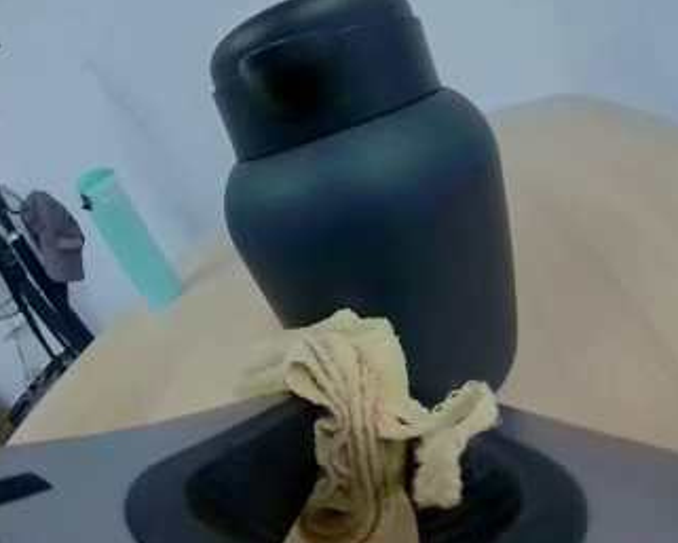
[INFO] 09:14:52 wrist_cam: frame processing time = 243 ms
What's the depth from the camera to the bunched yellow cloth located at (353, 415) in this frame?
3.9 in
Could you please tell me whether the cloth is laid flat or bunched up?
The cloth is bunched up.
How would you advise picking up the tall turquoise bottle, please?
Grip it gently around the middle, keeping it upright.
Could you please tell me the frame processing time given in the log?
The frame processing time in the log is 243 ms.
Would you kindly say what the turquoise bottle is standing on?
The turquoise bottle is standing on the light wooden-looking table.
